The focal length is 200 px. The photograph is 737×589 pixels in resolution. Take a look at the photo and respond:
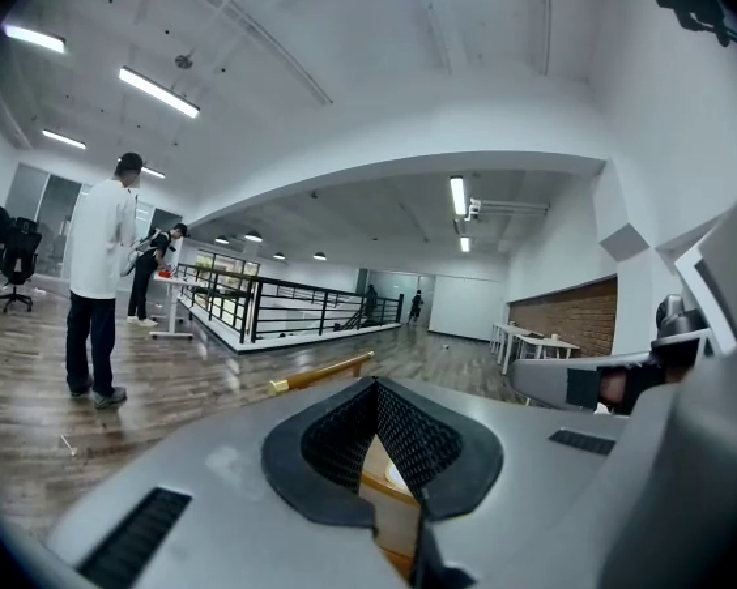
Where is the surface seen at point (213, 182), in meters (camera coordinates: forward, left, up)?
(3.544, 3.653, 2.575)

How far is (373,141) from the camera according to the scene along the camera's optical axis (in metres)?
1.553

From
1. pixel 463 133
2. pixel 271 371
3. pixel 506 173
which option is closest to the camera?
pixel 463 133

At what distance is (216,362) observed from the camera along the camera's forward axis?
1831 mm

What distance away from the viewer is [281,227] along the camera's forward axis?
16.978 ft

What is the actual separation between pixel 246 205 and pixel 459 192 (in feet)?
11.295

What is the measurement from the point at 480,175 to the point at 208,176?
602.7cm

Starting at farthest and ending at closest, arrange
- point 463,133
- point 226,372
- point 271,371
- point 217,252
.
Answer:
point 217,252
point 271,371
point 226,372
point 463,133

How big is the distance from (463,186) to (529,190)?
1.197 meters

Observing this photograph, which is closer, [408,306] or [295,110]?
[295,110]

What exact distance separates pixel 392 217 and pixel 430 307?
288.8 centimetres

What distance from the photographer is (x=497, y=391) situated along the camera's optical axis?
7.163ft

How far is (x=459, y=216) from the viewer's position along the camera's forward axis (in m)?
3.491

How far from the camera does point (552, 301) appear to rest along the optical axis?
241.4cm

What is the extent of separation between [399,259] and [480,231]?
2493mm

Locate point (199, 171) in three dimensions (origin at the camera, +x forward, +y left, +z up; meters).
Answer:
(3.801, 4.577, 3.216)

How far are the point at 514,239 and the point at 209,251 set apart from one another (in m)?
8.527

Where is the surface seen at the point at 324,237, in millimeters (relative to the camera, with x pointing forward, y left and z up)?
(5820, 1343, 1749)

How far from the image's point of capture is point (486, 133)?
1076 millimetres

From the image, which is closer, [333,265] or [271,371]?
[271,371]

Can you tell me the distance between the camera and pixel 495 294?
5262mm

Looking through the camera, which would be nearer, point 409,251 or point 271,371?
point 271,371

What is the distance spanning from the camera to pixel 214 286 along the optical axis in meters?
2.909
